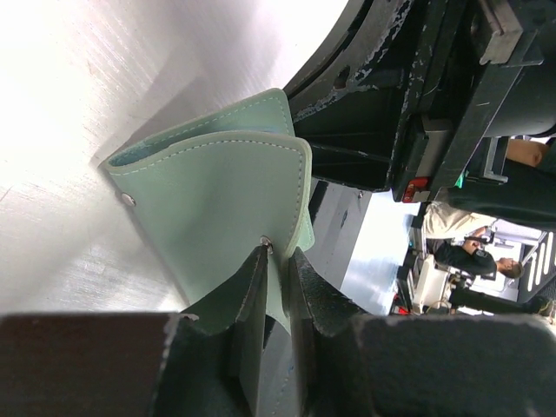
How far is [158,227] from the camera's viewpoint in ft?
0.498

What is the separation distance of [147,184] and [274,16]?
13.1 cm

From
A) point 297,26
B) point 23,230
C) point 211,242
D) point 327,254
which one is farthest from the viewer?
point 327,254

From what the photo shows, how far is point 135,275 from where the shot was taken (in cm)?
15.0

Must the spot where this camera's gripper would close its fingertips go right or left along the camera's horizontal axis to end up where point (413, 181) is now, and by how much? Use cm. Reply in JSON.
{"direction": "right", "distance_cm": 6.1}

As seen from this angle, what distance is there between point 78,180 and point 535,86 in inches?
6.32

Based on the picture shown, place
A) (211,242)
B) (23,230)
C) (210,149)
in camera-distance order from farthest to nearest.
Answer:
1. (211,242)
2. (210,149)
3. (23,230)

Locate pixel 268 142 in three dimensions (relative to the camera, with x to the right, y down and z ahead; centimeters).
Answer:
(-0.5, -2.7, 12.8)

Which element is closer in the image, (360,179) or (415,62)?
(415,62)

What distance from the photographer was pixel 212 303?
3.30 inches

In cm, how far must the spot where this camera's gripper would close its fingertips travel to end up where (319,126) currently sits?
6.2

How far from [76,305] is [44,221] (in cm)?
3.6

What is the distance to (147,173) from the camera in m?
0.135

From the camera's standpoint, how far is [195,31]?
0.500 ft

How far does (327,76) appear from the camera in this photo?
0.461 ft

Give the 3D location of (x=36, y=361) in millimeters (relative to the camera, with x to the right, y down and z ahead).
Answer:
(-22, 13, 30)

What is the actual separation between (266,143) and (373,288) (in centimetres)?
47.7

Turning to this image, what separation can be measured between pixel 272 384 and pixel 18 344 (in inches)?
11.51

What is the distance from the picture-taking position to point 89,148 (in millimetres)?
122

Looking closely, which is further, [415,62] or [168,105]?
[168,105]

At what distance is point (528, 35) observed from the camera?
0.284ft

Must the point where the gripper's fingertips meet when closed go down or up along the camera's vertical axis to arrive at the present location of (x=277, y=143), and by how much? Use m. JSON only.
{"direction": "up", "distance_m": 0.044}

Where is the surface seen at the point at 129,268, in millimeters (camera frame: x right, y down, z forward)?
(-67, 24, 146)

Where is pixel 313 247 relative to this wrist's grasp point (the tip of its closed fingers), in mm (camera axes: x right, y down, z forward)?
(30, 12, 159)

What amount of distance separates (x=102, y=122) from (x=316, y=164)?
0.329 ft

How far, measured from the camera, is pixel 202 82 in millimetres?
161

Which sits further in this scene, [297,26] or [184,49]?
[297,26]
